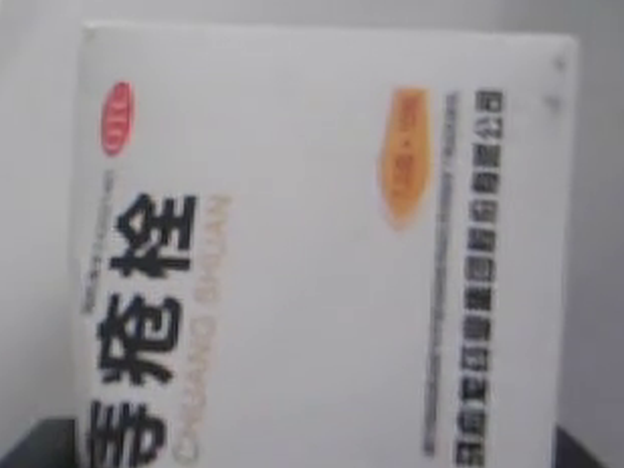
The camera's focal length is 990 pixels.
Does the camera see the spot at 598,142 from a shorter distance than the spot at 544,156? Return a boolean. false
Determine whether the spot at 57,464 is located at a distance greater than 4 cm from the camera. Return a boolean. true
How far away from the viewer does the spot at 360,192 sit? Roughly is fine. Measured from the camera, the spot at 360,192 is 10 cm away.
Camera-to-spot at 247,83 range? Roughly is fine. In camera coordinates, the spot at 247,83 has a depth of 10 cm.
